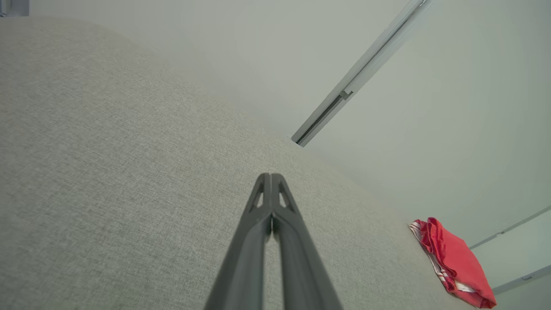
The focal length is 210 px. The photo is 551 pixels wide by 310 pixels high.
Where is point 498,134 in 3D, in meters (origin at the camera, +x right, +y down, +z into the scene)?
(0.792, -0.106, 0.701)

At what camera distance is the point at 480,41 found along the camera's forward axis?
1.859 feet

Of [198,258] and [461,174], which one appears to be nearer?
[198,258]

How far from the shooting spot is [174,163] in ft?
0.707

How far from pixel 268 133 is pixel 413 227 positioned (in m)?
0.453

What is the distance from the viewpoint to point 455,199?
868 millimetres

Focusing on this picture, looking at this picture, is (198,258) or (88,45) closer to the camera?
(198,258)

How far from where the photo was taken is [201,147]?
257 millimetres

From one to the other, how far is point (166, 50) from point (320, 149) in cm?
62.7

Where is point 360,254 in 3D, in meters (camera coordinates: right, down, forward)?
(0.124, 0.129, 0.299)

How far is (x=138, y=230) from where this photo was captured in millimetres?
157

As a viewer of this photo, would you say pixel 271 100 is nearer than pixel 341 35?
No

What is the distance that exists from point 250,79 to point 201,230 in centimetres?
61.9

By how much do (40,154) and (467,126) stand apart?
101.5 centimetres

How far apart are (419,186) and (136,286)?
0.999 m

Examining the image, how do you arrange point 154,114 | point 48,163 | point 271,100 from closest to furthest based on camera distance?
point 48,163 → point 154,114 → point 271,100

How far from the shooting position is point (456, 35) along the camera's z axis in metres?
0.567

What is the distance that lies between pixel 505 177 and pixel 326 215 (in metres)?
0.960

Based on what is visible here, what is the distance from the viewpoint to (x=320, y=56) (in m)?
0.641

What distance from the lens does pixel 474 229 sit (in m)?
0.945

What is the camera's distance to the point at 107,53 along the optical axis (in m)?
0.290

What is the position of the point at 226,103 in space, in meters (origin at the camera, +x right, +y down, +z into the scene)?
(-0.093, -0.119, 0.407)

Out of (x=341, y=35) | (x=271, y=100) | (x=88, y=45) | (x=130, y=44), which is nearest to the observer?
(x=88, y=45)
